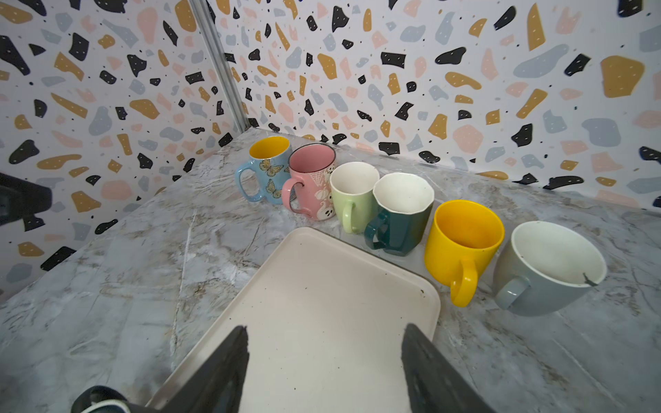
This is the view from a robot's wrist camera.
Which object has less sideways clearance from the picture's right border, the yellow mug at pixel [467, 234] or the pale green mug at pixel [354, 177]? The yellow mug
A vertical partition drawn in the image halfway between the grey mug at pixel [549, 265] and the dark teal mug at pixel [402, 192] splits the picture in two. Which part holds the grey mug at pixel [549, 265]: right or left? Right
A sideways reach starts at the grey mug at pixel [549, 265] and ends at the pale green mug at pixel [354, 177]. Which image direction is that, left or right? Left
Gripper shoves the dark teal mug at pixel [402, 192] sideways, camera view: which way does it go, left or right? Right
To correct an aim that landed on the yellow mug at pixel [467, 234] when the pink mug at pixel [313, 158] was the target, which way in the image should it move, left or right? Left
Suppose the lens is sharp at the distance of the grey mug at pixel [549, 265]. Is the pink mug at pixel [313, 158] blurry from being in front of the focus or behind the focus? Behind the focus
